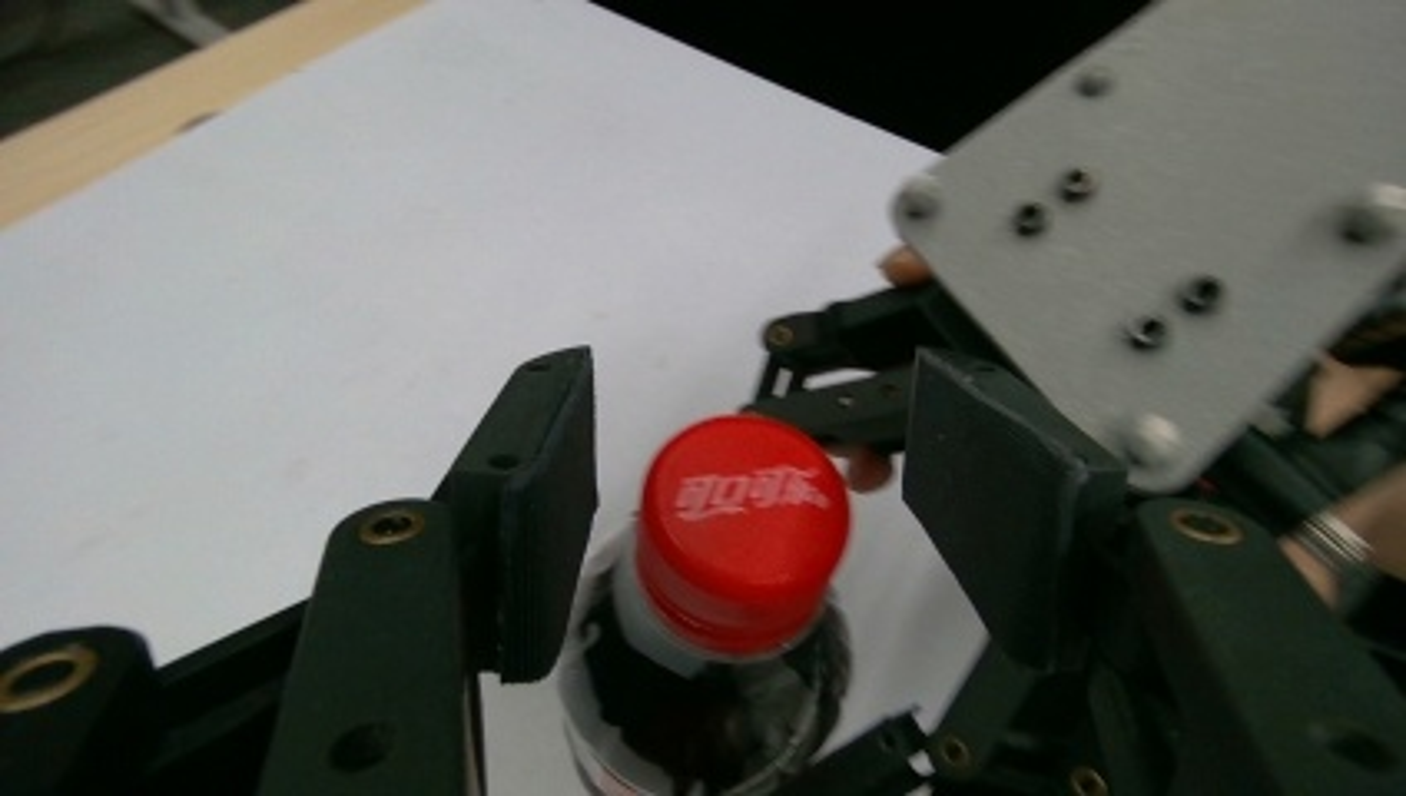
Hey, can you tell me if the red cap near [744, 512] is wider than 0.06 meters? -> no
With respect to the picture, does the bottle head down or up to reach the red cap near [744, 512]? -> up
